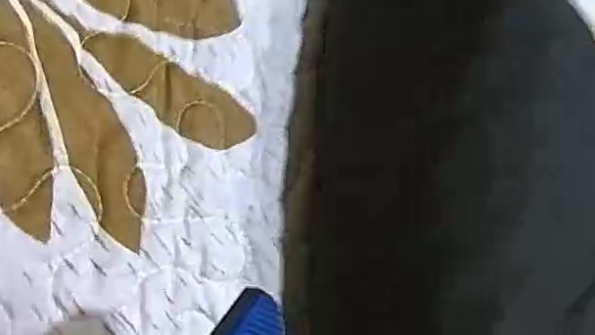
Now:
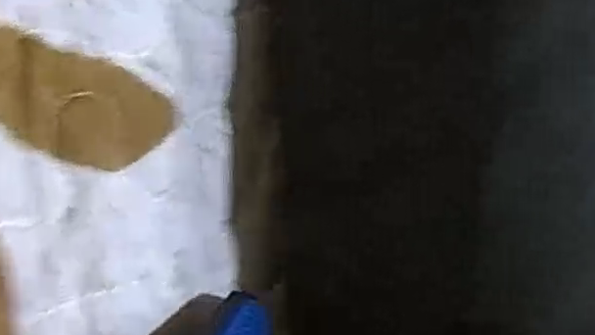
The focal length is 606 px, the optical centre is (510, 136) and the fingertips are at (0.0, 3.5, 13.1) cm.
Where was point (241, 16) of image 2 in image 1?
[299, 75]
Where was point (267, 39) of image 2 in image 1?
[313, 94]
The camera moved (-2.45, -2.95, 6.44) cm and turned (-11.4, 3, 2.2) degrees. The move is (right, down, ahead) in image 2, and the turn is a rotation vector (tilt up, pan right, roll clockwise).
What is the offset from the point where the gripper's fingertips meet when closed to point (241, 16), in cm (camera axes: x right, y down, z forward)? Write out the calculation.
Match in image 1: (299, 75)
Lens distortion: too large to triangulate
Depth by eye: about 12.1 cm
Right of the camera: about -5.9 cm
Down from the camera: about -2.6 cm
Offset = (right, down, depth) - fingertips = (-5.9, -2.6, 12.1) - (0.0, 3.5, 13.1) = (-5.9, -6.1, -1.0) cm
If I closed now, would that point be between the fingertips? no
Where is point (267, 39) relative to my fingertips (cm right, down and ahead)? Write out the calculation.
Match in image 1: (313, 94)
Lens distortion: too large to triangulate
Depth by eye: about 12.8 cm
Right of the camera: about -5.5 cm
Down from the camera: about -2.2 cm
Offset = (right, down, depth) - fingertips = (-5.5, -2.2, 12.8) - (0.0, 3.5, 13.1) = (-5.5, -5.7, -0.3) cm
If I closed now, would that point be between the fingertips? no
